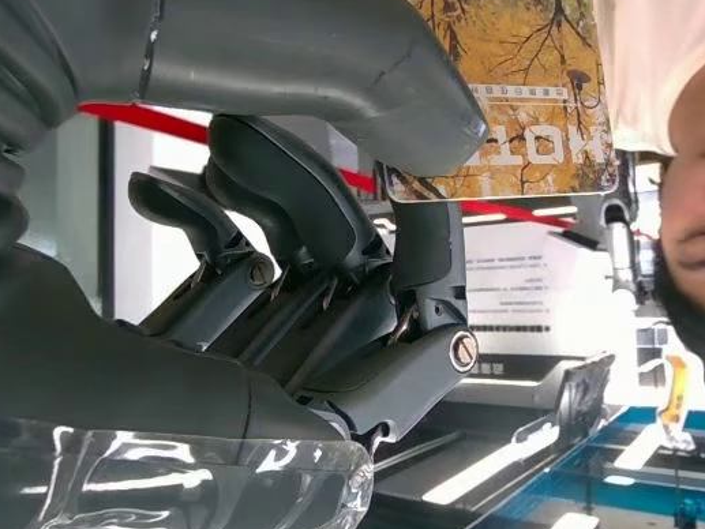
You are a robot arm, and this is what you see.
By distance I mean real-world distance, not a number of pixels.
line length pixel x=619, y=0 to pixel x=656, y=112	13.3 cm
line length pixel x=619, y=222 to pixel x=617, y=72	134.6 cm
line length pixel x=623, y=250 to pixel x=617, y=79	136.9 cm
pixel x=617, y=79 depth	64.2 cm
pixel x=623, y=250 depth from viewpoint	186.1 cm
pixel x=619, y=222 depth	185.0 cm
